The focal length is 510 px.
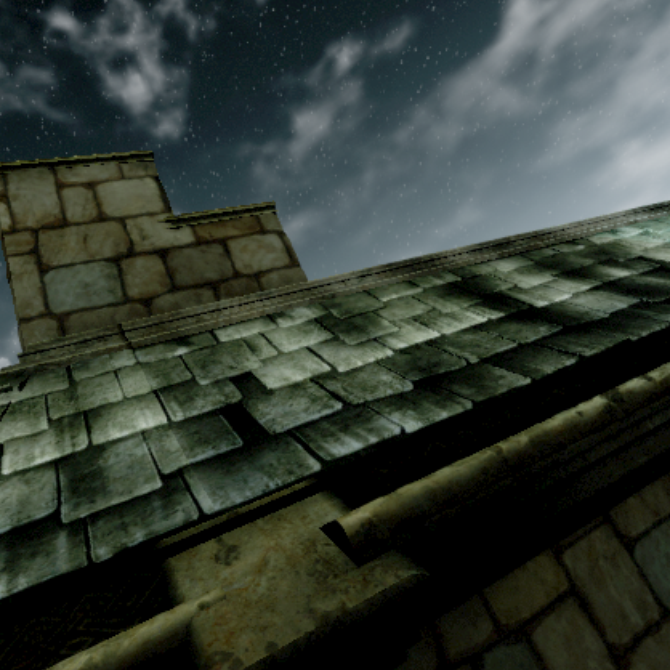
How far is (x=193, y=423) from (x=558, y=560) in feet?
5.80

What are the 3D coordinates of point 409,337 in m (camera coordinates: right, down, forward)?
(0.49, 0.00, 3.49)

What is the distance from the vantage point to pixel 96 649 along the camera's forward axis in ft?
5.12

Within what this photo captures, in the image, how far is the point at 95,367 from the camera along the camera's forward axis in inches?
122

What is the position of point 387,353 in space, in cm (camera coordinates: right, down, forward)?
(32, 10, 330)

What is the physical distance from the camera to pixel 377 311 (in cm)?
386

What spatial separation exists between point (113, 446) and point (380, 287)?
2.42 metres

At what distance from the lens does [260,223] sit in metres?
4.60

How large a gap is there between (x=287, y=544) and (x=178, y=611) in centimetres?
43

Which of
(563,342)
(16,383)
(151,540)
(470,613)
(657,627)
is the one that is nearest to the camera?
(151,540)

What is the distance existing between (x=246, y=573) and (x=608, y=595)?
1.52m

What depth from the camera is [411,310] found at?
3.87 metres

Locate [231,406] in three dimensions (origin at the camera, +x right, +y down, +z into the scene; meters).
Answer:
(-0.56, 0.37, 2.79)

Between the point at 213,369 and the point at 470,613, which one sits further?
the point at 213,369

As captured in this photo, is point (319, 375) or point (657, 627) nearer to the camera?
point (657, 627)

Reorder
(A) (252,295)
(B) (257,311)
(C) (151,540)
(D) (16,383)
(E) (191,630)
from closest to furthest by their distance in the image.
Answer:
(E) (191,630), (C) (151,540), (D) (16,383), (B) (257,311), (A) (252,295)

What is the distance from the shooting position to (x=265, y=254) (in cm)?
445

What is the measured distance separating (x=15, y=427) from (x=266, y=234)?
2.59 meters

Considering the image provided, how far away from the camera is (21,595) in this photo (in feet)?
5.67

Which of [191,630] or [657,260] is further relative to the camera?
[657,260]

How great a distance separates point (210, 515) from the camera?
2020 mm

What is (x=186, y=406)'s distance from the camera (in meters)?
2.79

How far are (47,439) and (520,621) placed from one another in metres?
2.26
